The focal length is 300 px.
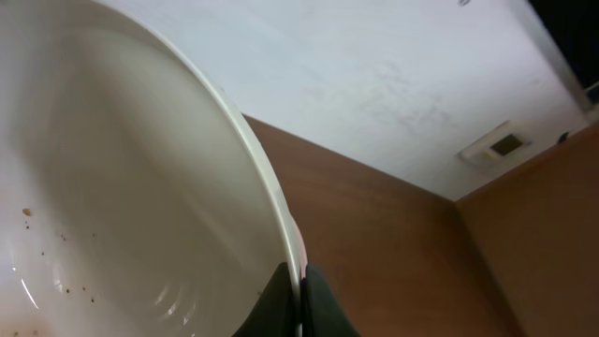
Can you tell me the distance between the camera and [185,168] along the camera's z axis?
107mm

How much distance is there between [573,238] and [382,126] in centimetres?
53.5

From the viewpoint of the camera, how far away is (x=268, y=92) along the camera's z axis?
0.502 m

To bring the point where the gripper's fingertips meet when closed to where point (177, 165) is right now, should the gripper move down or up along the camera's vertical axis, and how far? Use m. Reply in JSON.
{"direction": "up", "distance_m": 0.036}

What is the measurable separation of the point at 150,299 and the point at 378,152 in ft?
1.976

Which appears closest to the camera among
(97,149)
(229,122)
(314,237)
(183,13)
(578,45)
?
(229,122)

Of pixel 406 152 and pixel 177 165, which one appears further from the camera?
pixel 406 152

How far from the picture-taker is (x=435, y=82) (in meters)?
0.542

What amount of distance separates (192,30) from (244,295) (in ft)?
1.304

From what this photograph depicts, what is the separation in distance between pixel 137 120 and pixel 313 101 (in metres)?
0.442

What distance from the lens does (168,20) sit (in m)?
0.392

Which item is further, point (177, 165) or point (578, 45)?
point (578, 45)

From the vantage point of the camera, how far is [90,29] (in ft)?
0.328

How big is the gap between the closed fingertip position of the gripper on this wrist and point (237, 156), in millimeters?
43

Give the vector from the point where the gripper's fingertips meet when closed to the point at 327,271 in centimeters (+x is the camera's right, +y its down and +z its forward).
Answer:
(4.5, 11.7, 34.9)

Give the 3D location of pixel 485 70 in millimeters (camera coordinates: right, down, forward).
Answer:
(338, -173, 539)

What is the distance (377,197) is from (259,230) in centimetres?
62.1

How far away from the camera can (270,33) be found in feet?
1.403

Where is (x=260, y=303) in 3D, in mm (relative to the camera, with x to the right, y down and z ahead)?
(-8, 30, 67)

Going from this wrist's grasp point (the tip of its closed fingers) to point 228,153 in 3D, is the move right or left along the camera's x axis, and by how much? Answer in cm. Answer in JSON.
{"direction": "left", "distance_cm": 2.2}

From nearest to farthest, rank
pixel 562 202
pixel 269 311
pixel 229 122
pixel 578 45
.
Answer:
pixel 269 311, pixel 229 122, pixel 578 45, pixel 562 202

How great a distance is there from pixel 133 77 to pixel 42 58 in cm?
4.1

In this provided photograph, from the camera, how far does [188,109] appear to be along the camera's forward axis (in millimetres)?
101

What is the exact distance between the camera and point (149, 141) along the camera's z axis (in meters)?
0.111

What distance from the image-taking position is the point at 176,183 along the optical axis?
4.35 inches

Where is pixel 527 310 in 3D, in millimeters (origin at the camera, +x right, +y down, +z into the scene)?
(556, 345, 724)
